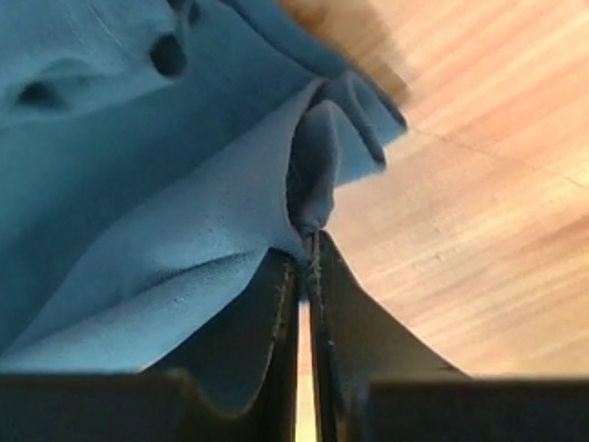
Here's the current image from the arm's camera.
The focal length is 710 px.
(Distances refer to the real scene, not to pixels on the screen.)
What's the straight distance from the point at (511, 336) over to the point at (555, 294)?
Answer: roughly 2.6 centimetres
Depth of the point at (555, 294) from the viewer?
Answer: roughly 24.9 centimetres
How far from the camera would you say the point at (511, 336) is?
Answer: roughly 26.5 centimetres
